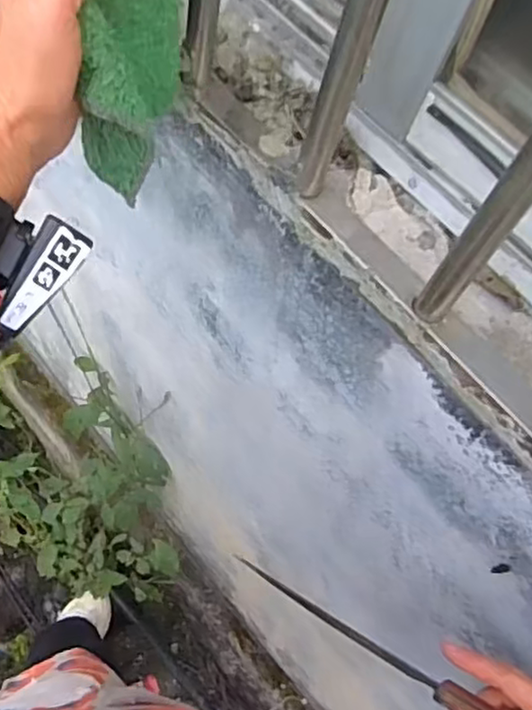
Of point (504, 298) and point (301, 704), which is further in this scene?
point (301, 704)

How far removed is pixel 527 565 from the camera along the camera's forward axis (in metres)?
0.453

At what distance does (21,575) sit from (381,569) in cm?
115.7

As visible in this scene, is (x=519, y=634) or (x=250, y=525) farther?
(x=250, y=525)

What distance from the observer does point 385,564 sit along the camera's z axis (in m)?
0.612

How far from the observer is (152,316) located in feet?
2.405

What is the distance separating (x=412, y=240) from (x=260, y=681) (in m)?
1.013

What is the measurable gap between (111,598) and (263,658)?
0.334 metres

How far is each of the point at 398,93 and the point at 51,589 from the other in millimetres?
1382

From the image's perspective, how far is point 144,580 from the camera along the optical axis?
1165 millimetres

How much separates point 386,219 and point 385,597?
0.369m

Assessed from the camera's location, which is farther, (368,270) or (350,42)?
(368,270)

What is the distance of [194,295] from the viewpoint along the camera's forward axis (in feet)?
2.025

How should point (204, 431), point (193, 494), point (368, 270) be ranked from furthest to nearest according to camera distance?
point (193, 494) → point (204, 431) → point (368, 270)

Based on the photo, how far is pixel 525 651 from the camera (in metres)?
0.509

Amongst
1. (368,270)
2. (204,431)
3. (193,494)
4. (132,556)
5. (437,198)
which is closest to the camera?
(368,270)

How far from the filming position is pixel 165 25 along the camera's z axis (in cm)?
38.4

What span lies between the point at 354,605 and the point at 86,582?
0.651m

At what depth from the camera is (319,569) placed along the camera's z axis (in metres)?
0.752

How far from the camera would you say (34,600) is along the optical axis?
4.827 ft

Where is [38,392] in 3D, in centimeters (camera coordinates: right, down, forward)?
(-49.2, 8.2, 140.1)

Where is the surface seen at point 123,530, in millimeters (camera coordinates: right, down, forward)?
(-249, 307, 1127)

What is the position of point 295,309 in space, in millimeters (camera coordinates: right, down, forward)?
(19, -30, 507)
